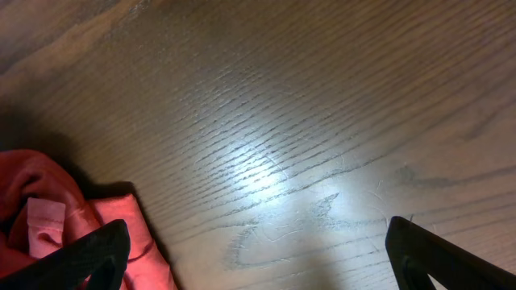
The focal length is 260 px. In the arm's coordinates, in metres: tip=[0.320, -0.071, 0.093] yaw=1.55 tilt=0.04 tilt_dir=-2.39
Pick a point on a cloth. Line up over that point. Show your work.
Cloth: at (58, 217)
Where the gripper would land: (260, 135)
Offset right in the image ≈ -0.149 m
Offset up in the image ≈ -0.057 m
Image right, in the arm's axes = (cos(yaw), sin(yaw)) = (cos(1.55), sin(1.55)) = (0.021, 1.000)
Image up, in the arm's axes = (-sin(yaw), cos(yaw)) = (-1.000, 0.021)
Move = offset right × image right + offset up × image up = -0.149 × (0.021, 1.000) + (-0.057) × (-1.000, 0.021) = (0.054, -0.150) m
New position = tip + move = (0.320, -0.071) + (0.054, -0.150) = (0.374, -0.221) m
Distance to move = √(0.054² + (-0.150)²) = 0.159 m
Lined up to begin with (within 0.02 m)? 0.159 ≥ 0.02, so no
